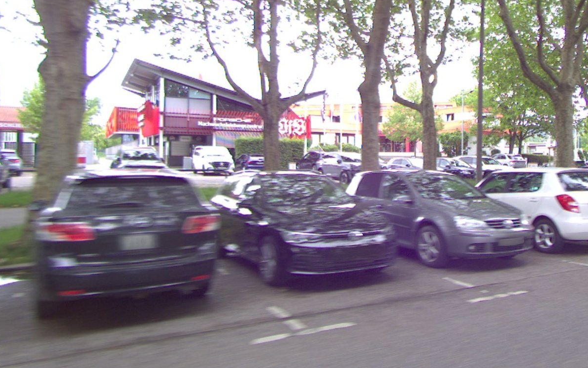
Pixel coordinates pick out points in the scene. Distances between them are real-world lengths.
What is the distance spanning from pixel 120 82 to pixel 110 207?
166 feet

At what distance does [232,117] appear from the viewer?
40457mm

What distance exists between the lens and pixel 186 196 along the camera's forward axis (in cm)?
534

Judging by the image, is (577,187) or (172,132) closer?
(577,187)

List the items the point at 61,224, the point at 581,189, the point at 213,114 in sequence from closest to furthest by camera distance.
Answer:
1. the point at 61,224
2. the point at 581,189
3. the point at 213,114

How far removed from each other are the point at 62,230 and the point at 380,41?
26.7ft

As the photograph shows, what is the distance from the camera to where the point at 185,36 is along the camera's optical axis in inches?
871

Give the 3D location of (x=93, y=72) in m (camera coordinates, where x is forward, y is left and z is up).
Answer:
(16.01, 6.20, 3.37)

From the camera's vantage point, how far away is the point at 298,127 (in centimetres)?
4547

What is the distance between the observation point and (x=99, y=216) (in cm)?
481

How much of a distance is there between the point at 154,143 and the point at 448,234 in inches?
1531

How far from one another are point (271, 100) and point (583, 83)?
22658 millimetres

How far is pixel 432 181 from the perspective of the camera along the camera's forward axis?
30.2 feet

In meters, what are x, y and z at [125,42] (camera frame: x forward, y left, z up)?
(16.62, 5.46, 4.47)

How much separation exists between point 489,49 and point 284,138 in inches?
672

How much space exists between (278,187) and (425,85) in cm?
1363

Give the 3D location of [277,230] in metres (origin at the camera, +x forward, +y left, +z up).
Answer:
(6.07, 0.18, -0.53)

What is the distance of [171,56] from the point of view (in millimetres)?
22285

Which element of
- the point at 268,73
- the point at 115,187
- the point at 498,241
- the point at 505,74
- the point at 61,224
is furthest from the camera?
the point at 505,74

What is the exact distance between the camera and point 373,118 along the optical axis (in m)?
11.4

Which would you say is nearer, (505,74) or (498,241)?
(498,241)

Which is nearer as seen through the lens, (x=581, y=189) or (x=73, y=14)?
(x=581, y=189)

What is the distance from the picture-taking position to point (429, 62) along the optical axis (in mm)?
22284
